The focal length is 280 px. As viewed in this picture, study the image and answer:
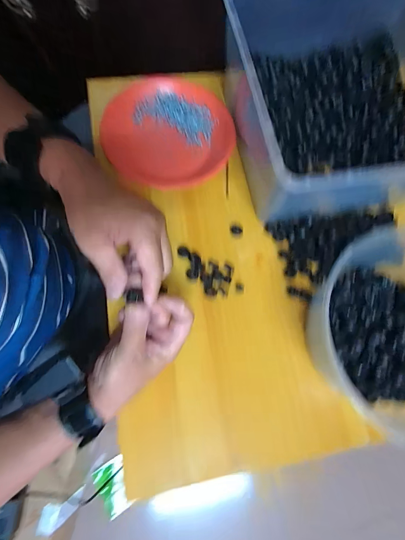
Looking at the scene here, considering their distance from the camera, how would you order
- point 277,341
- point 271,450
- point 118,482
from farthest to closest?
point 118,482 > point 277,341 > point 271,450

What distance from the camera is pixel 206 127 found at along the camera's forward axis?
44.3 cm

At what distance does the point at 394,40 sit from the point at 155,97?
36.8 centimetres

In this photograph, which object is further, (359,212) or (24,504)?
(24,504)

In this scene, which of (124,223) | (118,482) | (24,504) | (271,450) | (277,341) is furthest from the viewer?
(118,482)

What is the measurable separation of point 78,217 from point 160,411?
0.812ft

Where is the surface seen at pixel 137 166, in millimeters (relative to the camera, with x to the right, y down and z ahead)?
(-98, -155, 418)

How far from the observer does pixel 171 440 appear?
329 millimetres

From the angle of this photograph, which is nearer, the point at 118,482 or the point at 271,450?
the point at 271,450

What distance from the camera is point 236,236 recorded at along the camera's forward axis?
41.1cm

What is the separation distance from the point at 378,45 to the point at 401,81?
2.52 inches

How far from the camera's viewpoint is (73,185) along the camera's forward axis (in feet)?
0.827

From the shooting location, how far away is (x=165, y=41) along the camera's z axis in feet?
1.817

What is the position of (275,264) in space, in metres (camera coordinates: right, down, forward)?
(0.105, -0.008, 0.402)

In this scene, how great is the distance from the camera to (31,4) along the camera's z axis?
0.483 metres

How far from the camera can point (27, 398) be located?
0.300 m

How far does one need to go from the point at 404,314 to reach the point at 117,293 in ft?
1.180

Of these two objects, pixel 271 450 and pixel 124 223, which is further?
pixel 271 450

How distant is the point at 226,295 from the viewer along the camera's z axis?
38.4cm

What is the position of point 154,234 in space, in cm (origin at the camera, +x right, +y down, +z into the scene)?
(-4.3, -3.2, 25.2)

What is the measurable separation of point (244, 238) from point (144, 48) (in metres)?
0.470

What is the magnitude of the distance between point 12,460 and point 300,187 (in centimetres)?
40.4

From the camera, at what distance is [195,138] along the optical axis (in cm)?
44.1
